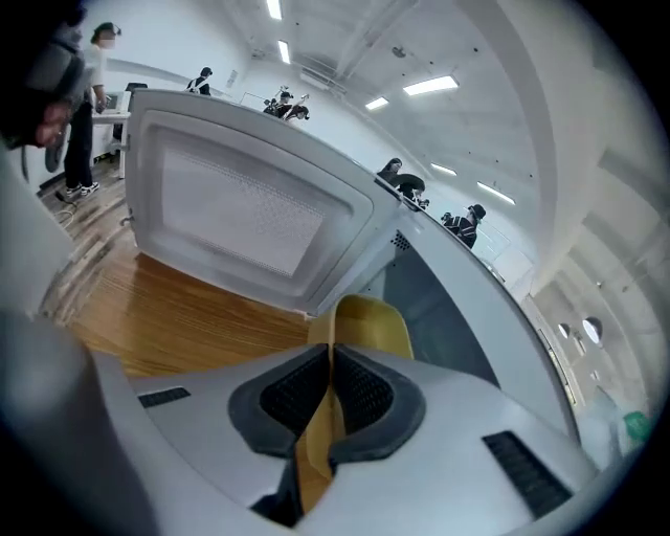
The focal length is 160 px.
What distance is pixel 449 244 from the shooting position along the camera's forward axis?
110 mm

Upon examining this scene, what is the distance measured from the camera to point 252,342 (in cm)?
21.1

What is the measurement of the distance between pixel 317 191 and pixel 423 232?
0.112m

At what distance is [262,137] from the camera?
0.114m

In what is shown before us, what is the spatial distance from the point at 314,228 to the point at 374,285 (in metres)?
0.138

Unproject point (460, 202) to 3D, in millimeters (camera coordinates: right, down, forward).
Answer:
(4371, -2154, 4394)

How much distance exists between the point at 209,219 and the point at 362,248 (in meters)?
0.196

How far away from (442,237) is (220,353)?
0.960 ft

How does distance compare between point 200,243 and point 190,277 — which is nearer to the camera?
point 200,243

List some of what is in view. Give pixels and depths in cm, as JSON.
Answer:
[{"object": "yellow container", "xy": [370, 313], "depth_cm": 15.5}]

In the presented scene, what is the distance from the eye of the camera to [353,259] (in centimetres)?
20.7

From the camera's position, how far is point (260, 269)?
0.219 meters

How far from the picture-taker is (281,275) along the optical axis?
0.746 ft

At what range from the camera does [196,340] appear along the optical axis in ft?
0.541

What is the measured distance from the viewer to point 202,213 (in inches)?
6.18

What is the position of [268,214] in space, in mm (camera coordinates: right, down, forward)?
(-73, -57, 167)

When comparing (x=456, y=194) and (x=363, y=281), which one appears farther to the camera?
(x=456, y=194)

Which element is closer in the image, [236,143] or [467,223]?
[236,143]
